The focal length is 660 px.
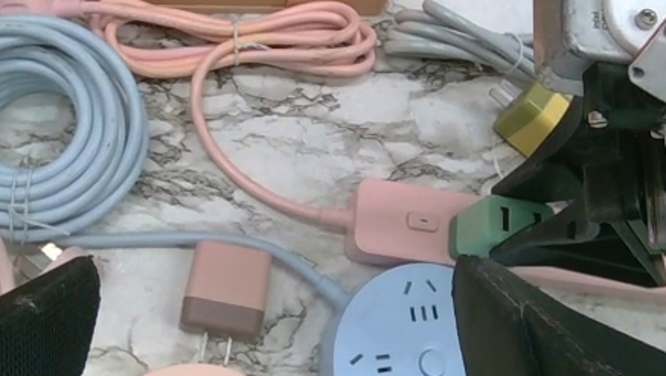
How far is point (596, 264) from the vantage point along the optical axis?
0.303 m

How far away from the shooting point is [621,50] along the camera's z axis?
0.612 ft

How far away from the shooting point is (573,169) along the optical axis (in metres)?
0.303

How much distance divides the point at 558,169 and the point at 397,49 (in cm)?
14.9

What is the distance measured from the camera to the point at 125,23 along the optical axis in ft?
1.262

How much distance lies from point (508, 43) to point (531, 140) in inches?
2.53

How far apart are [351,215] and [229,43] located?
124 millimetres

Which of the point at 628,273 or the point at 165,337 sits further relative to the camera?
the point at 165,337

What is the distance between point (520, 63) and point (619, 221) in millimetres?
218

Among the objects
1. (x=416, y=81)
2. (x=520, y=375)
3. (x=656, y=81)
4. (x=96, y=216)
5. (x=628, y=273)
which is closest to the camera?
(x=520, y=375)

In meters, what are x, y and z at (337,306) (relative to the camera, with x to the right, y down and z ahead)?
(0.002, 0.064, 0.357)

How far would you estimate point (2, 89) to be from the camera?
338 millimetres

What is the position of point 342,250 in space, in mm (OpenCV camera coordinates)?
(5, 36, 384)

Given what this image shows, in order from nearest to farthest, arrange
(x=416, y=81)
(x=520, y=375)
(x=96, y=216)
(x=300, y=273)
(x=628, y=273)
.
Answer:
(x=520, y=375) < (x=628, y=273) < (x=96, y=216) < (x=300, y=273) < (x=416, y=81)

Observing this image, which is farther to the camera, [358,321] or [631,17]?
[358,321]

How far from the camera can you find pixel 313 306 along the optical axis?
0.368m

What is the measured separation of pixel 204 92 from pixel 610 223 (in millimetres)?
247

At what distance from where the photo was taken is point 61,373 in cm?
12.4

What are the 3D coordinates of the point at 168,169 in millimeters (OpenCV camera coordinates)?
(-94, -10, 373)

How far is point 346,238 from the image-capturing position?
37.4cm

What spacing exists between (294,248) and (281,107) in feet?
0.293

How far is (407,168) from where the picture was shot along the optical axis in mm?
414

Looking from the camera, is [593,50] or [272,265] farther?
[272,265]
